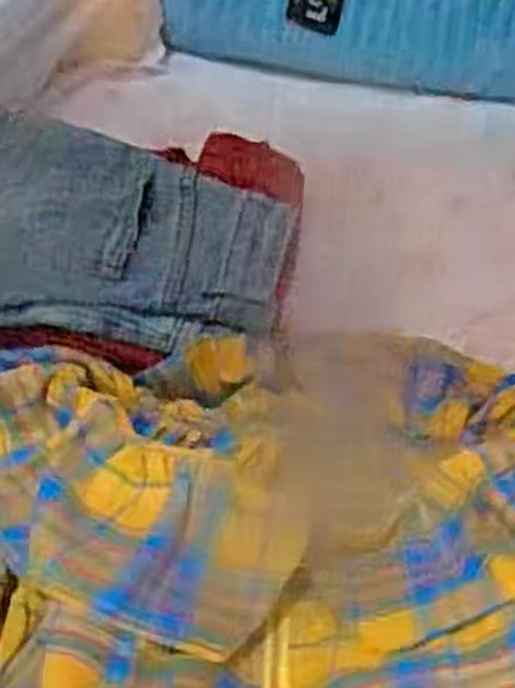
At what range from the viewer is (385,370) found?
0.70m

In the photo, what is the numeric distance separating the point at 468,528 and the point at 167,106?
0.56 metres

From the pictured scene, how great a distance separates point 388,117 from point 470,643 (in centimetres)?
60.6

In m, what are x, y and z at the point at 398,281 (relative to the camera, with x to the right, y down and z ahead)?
(0.115, -0.048, 0.775)

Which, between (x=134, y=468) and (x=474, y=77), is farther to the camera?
(x=474, y=77)

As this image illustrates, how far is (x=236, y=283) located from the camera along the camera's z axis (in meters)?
0.68

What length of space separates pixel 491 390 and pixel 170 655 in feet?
1.09

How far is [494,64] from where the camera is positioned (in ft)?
3.07

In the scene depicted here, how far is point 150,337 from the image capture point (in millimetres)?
650

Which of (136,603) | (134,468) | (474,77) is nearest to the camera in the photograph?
(136,603)

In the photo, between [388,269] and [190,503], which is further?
[388,269]

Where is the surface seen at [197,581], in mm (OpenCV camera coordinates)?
(-33, 129, 500)

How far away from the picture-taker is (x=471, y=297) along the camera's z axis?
2.510ft

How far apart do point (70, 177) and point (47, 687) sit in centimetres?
43.1

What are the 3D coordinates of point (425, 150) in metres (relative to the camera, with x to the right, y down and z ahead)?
(0.157, -0.174, 0.901)

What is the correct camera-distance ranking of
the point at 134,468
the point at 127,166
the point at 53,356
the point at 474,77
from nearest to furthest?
the point at 134,468, the point at 53,356, the point at 127,166, the point at 474,77

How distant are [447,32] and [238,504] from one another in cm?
57.8

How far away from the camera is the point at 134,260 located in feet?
2.27

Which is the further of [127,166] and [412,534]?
[127,166]

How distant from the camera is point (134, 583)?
1.598 ft

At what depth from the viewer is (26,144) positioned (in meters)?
0.77

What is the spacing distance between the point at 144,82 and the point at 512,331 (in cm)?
44.8

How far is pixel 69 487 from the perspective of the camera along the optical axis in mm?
537
